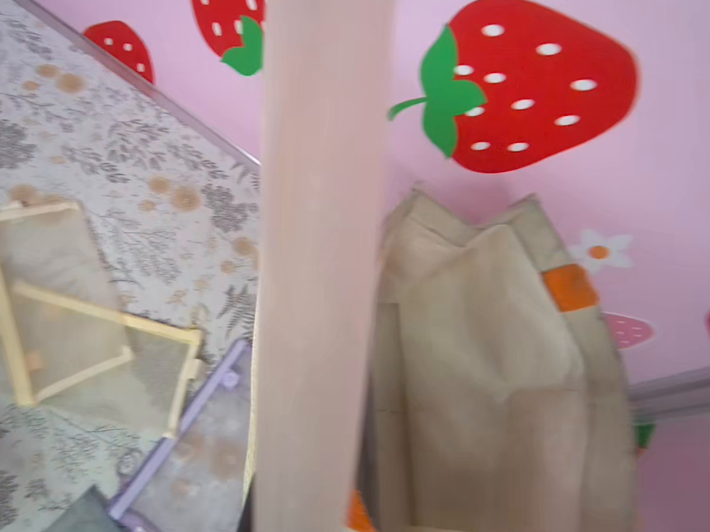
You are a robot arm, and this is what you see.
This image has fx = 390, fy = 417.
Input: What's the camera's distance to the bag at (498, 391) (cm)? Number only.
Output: 45.8
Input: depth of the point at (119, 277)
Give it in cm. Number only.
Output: 44.3
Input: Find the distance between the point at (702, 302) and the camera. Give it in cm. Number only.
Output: 50.6
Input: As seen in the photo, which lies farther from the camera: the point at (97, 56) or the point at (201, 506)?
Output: point at (97, 56)
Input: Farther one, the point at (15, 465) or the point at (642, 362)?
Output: point at (642, 362)
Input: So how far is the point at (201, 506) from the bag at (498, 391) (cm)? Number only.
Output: 33.4
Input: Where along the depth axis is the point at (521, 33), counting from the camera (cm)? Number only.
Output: 39.9
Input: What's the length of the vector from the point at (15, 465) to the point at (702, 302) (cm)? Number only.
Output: 73.3
